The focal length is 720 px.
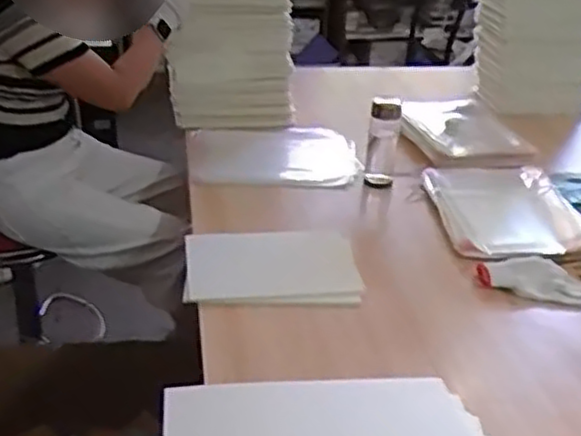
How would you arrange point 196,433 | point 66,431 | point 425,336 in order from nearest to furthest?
point 196,433, point 425,336, point 66,431

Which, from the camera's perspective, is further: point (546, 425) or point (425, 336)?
point (425, 336)

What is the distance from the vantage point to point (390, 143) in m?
1.477

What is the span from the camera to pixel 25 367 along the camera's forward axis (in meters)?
1.560

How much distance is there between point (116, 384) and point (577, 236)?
1007 mm

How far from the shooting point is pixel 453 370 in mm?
1064

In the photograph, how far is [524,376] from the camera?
1.054 m

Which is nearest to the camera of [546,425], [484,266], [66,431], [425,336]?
[546,425]

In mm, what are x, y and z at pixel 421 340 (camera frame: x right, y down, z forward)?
(203, 190, 1126)

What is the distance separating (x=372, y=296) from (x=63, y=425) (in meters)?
0.817

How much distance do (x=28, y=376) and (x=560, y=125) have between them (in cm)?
145.0

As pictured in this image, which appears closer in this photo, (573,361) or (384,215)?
(573,361)

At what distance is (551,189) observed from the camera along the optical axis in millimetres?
1492

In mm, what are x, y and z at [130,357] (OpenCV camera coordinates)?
(-356, 310, 1607)

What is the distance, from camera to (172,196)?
1714mm

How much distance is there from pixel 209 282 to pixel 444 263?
0.413 metres

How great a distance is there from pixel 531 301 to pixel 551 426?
269 mm

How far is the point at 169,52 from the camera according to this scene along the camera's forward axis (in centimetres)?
153.2

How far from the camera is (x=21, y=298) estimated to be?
153.1 centimetres

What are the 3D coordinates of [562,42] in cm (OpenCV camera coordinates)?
(70.1, -45.2, 187.0)

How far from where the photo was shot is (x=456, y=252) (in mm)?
1305

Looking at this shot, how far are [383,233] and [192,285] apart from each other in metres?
0.383
